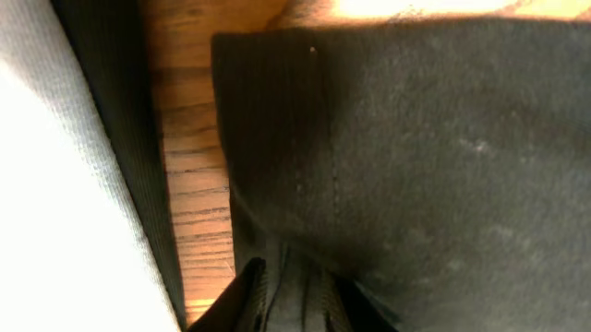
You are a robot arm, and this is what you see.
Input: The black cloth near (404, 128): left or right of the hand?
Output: right
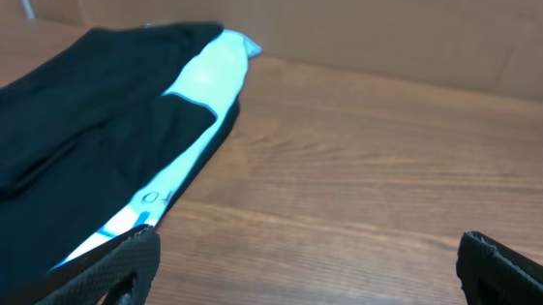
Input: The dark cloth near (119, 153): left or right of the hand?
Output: left
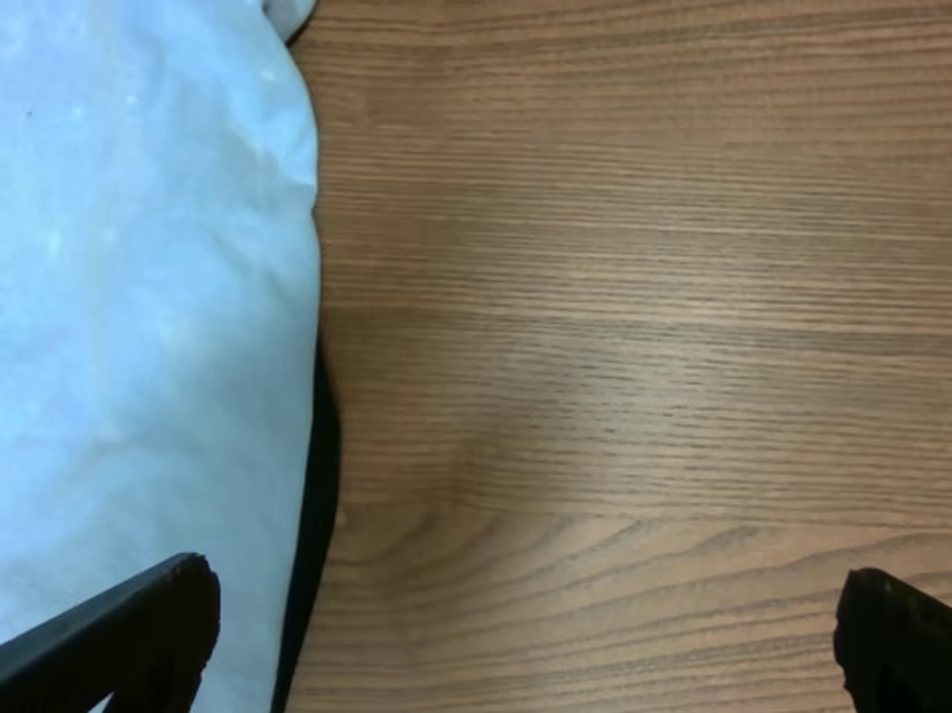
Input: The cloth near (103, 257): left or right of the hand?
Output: left
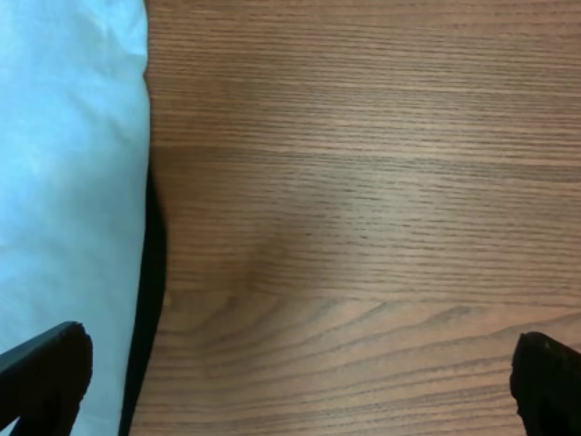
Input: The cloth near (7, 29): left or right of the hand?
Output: left
